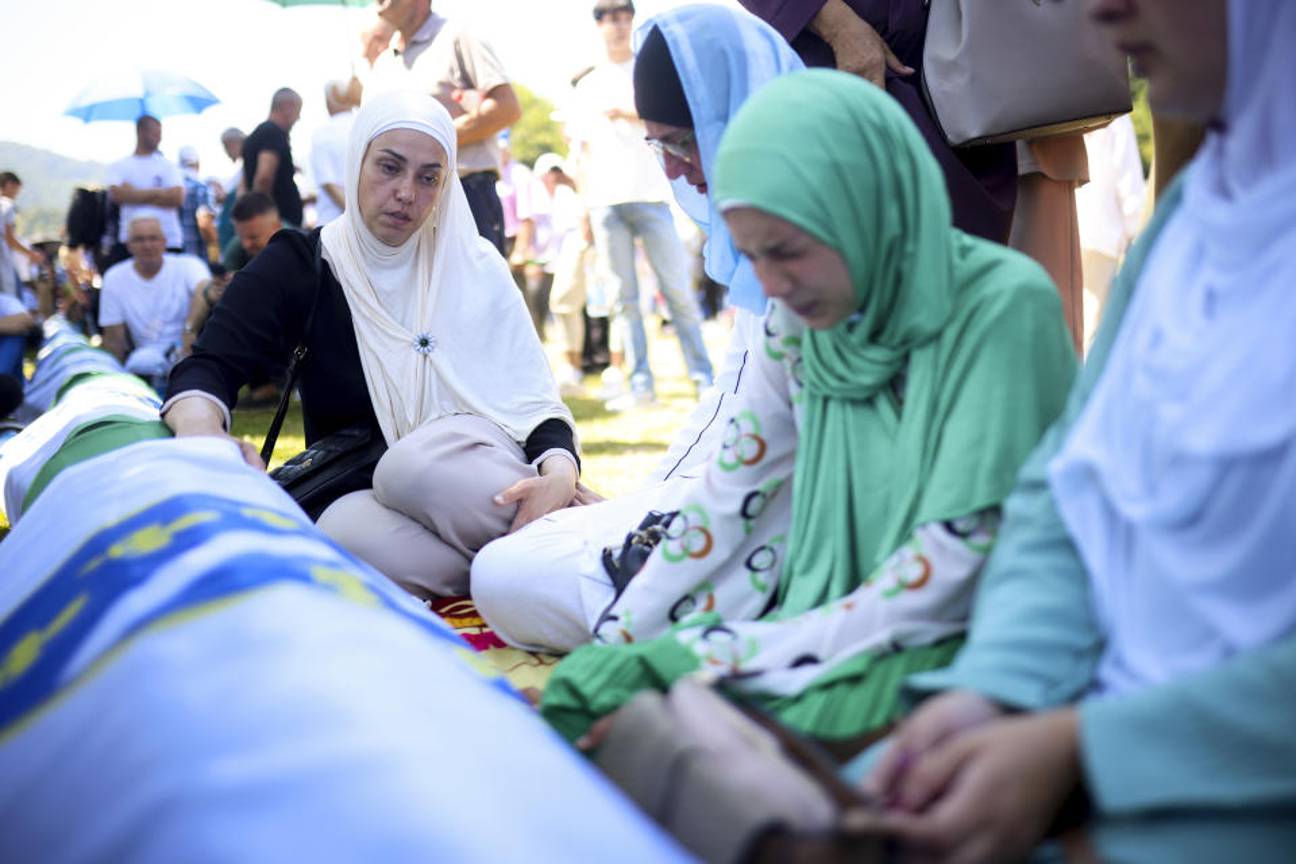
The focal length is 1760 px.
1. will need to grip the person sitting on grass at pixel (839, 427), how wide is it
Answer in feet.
1.4
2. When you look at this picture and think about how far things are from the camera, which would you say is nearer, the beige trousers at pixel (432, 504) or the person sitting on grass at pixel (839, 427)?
person sitting on grass
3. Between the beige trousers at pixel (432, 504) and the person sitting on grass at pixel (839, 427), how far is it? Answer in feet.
4.1
